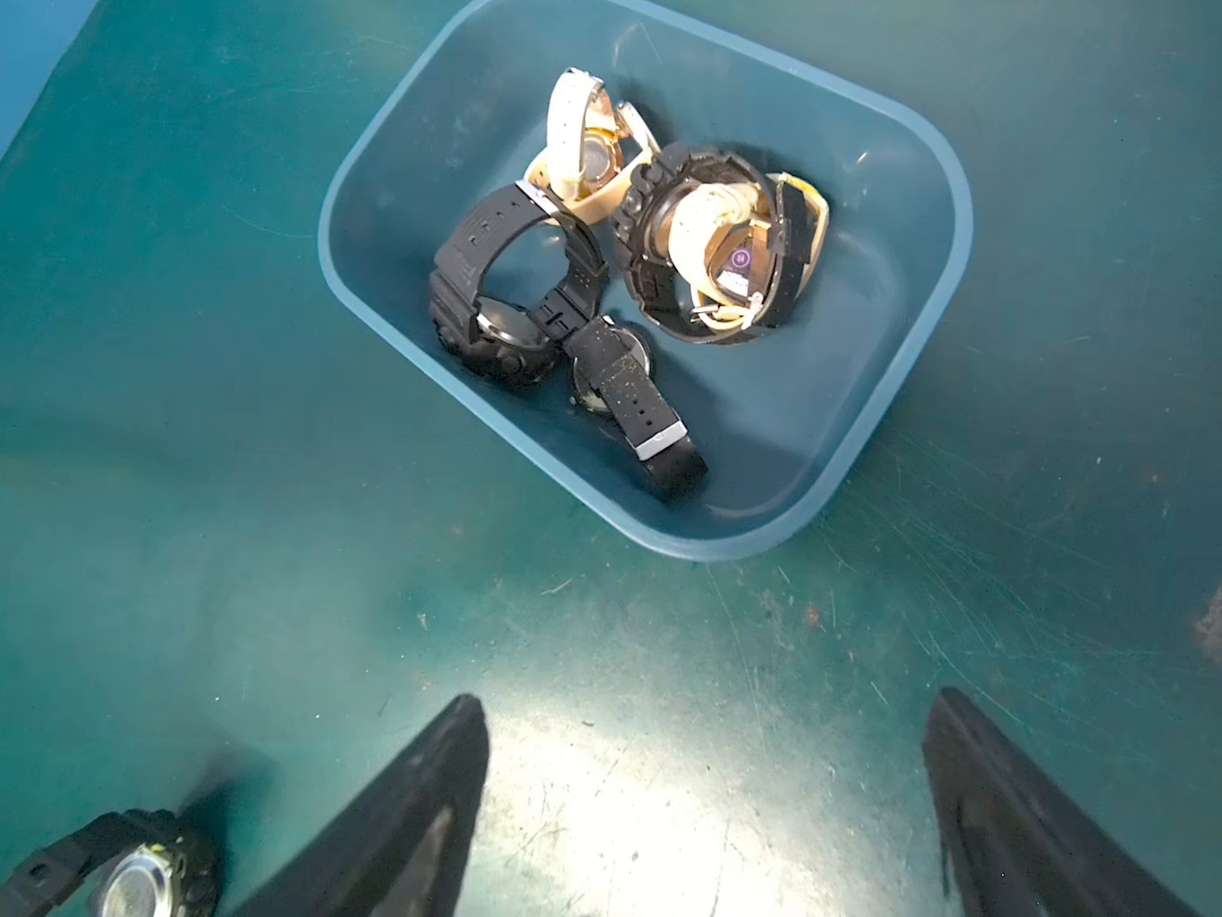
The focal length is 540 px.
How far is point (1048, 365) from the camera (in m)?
0.220
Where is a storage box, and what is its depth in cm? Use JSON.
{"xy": [854, 348], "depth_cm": 23.4}
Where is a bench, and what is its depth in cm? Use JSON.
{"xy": [178, 553], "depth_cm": 28.4}
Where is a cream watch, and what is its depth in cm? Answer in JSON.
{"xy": [591, 155], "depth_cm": 24.2}
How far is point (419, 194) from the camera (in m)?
0.256
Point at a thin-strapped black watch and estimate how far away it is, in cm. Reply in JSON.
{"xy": [640, 403], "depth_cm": 22.3}
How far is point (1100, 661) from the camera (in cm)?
19.2
